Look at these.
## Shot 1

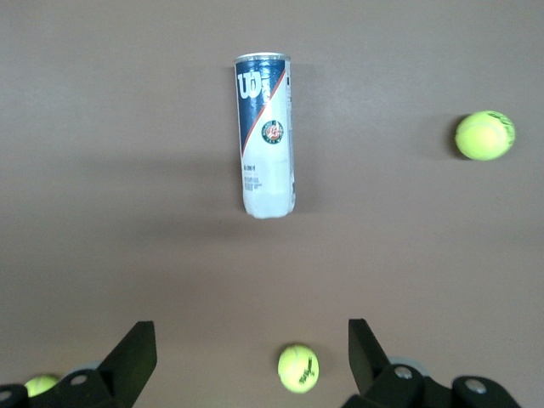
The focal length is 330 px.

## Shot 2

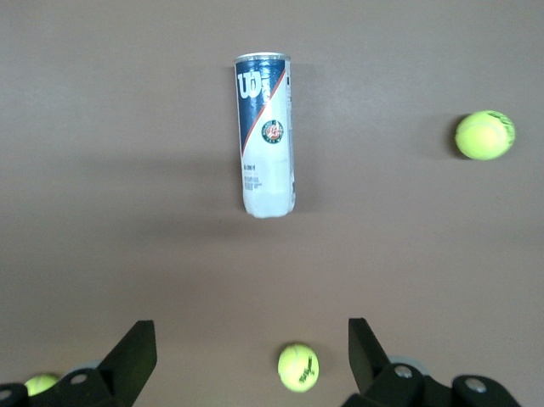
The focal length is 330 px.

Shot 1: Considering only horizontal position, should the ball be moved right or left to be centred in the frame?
left

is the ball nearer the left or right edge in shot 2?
right

